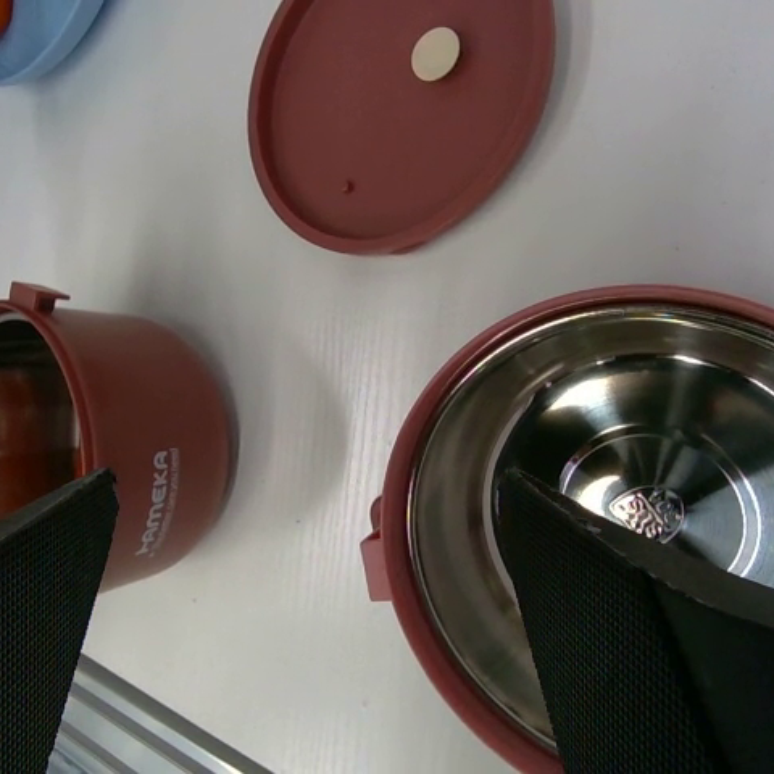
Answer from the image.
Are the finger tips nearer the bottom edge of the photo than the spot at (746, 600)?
no
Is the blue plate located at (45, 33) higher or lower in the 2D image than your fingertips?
higher
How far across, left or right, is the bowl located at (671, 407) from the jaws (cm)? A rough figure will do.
12 right
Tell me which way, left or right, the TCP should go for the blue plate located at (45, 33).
left
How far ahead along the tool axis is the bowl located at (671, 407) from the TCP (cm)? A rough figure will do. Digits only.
5
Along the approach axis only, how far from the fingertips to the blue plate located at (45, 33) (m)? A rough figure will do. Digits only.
0.36
